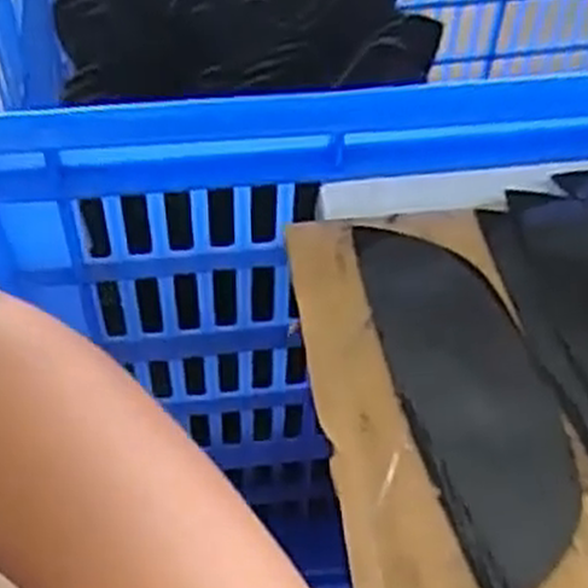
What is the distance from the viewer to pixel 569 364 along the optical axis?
0.319 m

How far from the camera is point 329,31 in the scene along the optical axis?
0.756 m

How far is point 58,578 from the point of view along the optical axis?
0.258 m

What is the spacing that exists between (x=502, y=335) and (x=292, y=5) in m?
0.503

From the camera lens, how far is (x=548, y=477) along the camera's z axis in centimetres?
29.9

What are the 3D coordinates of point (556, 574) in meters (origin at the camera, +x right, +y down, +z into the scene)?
(0.076, 0.082, 0.278)

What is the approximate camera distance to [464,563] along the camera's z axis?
282 mm

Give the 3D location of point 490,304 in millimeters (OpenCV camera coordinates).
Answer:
(67, 5, 336)

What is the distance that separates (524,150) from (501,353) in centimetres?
10.9

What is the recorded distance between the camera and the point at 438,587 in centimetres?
27.5

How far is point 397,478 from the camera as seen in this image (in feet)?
0.966

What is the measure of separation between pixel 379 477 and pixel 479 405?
44 millimetres

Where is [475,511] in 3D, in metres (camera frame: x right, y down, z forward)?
(0.055, 0.066, 0.291)

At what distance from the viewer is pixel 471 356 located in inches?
12.76

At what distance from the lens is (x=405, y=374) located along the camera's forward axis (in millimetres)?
323
